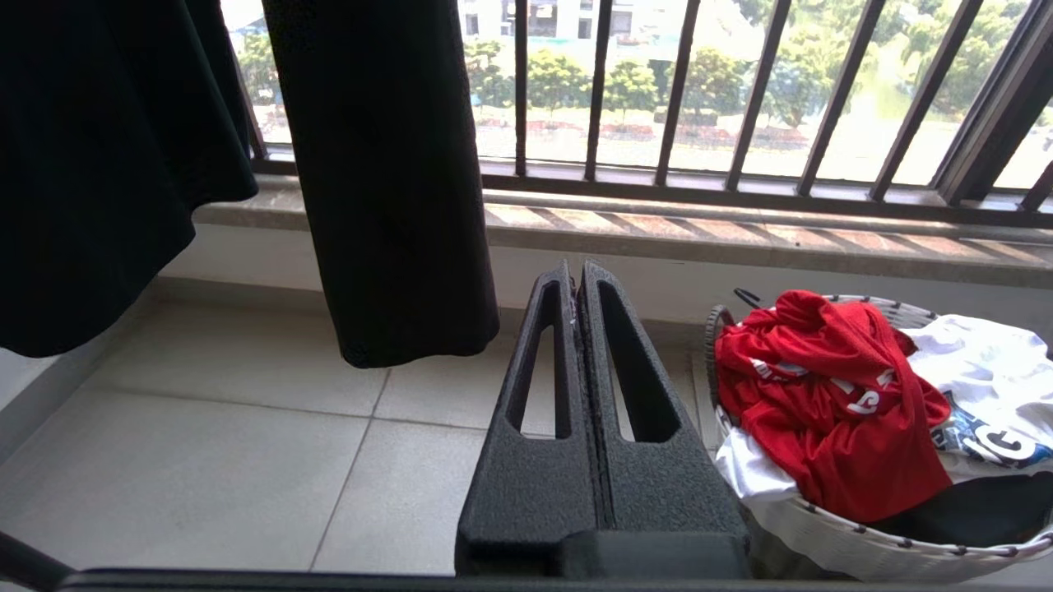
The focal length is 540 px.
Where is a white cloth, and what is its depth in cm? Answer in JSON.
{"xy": [981, 360], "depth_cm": 60.4}
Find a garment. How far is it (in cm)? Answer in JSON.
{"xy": [824, 393], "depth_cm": 51.8}
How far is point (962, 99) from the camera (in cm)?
85.8
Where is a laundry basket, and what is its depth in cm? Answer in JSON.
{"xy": [809, 545], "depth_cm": 54.8}
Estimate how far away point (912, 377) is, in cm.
50.3
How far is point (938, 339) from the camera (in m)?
0.634
